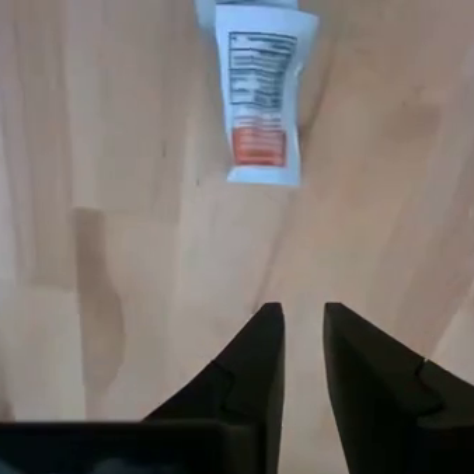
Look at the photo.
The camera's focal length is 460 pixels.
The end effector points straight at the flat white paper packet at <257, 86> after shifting 1.5 centimeters left and 5.4 centimeters up.
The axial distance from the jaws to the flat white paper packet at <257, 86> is 7.0 centimeters.
